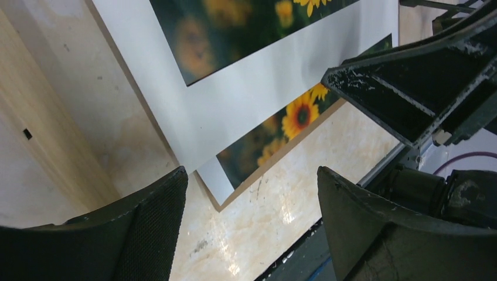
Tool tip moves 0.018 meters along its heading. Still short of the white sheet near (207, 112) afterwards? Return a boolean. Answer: true
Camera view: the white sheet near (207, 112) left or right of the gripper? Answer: left
